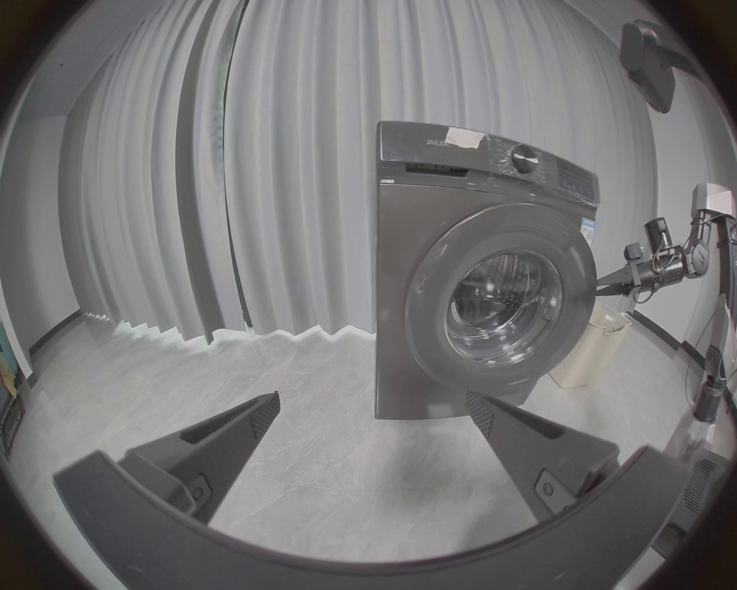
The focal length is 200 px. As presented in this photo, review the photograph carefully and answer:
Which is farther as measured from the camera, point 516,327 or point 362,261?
point 362,261

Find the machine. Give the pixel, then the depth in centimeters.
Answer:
(413, 308), 40.8 centimeters

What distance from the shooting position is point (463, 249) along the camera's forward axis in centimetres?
37.7

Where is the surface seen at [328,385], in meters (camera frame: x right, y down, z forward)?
(-0.163, 0.384, 0.793)

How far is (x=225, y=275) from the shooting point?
3.031ft

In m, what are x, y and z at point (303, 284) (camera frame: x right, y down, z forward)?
(-0.339, -0.052, 1.032)

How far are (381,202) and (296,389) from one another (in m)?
0.773

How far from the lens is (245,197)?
80.4 cm

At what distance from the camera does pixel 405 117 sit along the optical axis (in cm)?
65.6

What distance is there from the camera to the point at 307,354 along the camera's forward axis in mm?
965

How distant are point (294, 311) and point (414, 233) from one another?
2.824ft

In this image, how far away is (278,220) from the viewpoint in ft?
2.779

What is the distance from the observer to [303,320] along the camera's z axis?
3.608ft

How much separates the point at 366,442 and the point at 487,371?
446 millimetres

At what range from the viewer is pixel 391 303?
0.437 m

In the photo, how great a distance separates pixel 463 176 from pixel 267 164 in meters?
0.836

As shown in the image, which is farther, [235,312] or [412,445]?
[235,312]

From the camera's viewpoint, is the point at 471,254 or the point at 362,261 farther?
the point at 362,261
